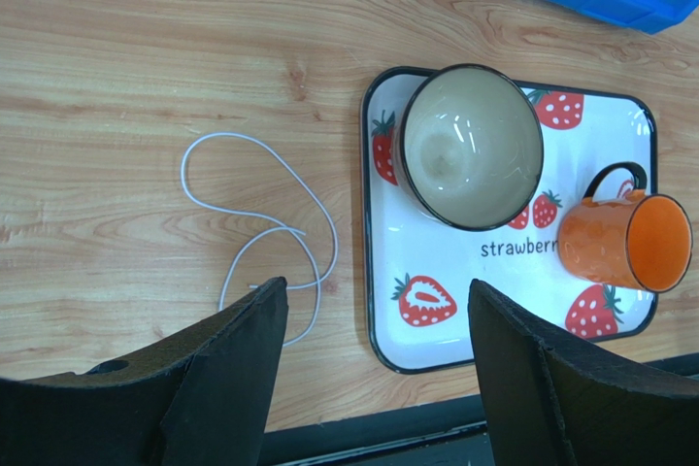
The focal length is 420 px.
Q1. In a list sorted by decreasing x-coordinate, would an object exactly at the image centre come after or before the orange mug?
A1. after

Q2. Which half of the photo should I crop off to remove the orange mug, left or right?
A2. right

